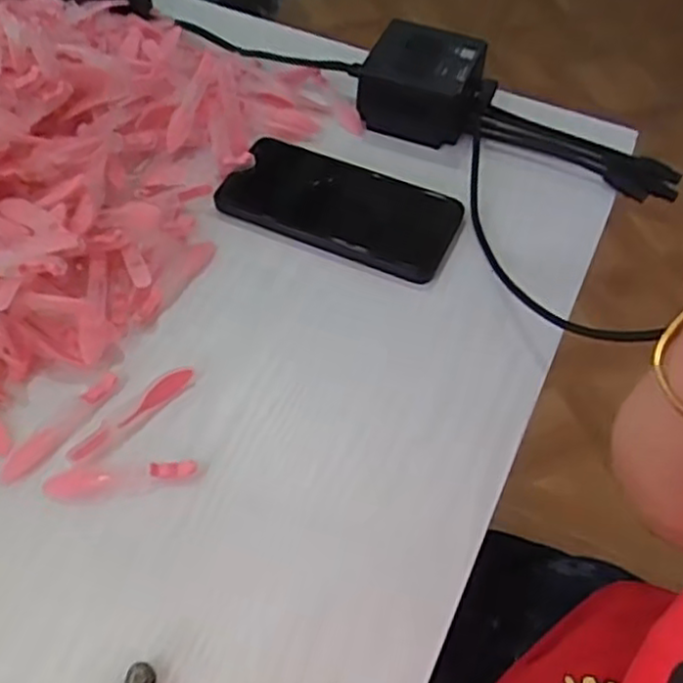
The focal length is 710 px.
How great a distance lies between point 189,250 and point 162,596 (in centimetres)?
21.7

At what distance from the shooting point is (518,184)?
1.705ft

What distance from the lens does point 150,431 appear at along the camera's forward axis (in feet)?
1.27

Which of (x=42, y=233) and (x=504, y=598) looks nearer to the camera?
(x=42, y=233)

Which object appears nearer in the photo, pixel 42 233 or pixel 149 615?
pixel 149 615

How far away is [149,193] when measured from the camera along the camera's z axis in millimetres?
487

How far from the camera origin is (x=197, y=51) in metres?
0.56

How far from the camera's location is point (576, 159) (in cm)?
53.0

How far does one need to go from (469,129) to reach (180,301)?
25.9cm

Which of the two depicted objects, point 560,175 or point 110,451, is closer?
point 110,451

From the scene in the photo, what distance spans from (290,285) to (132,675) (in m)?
0.24

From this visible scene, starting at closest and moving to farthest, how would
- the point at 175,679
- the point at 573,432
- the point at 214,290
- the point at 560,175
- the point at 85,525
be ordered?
the point at 175,679, the point at 85,525, the point at 214,290, the point at 560,175, the point at 573,432

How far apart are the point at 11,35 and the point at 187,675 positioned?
16.63 inches

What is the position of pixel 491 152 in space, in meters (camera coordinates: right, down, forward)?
(0.113, -0.142, 0.534)

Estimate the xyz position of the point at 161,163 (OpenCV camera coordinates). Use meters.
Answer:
(-0.128, -0.127, 0.510)

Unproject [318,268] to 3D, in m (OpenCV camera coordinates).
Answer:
(-0.015, -0.048, 0.468)

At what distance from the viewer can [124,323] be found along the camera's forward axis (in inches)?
16.84

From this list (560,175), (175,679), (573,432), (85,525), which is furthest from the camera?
(573,432)

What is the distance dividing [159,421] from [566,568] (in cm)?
29.9

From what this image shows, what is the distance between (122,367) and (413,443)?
6.79 inches

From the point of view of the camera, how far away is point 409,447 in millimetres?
392

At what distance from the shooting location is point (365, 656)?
0.32 metres

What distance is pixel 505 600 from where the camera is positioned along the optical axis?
19.13 inches
